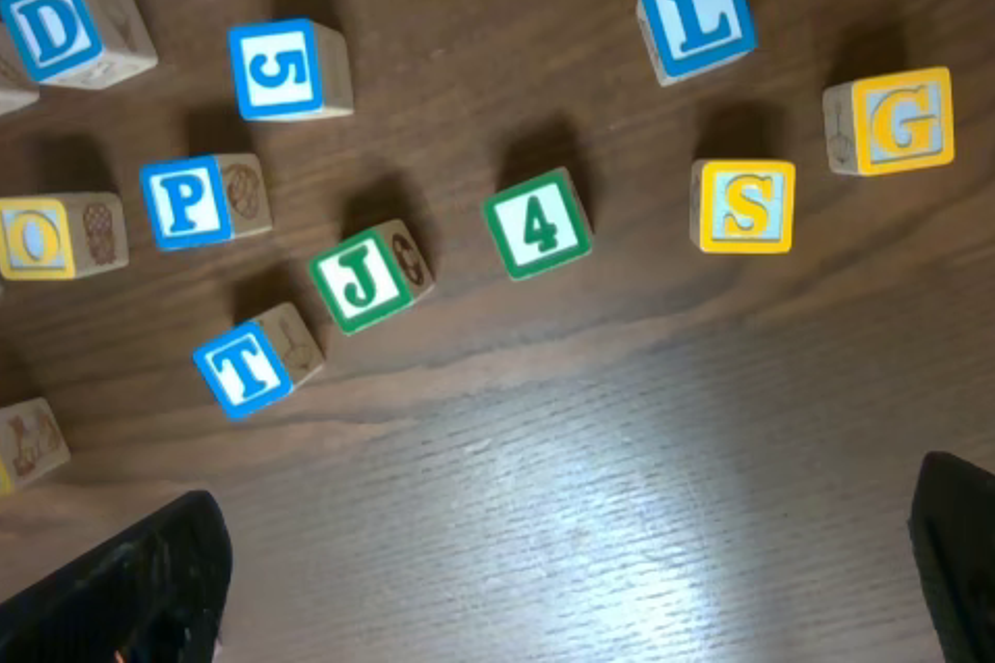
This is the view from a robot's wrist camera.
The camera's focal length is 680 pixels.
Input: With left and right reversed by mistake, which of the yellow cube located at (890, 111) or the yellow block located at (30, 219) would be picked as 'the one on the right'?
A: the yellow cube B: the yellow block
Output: B
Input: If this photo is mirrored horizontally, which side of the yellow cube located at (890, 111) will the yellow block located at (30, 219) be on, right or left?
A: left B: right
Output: B
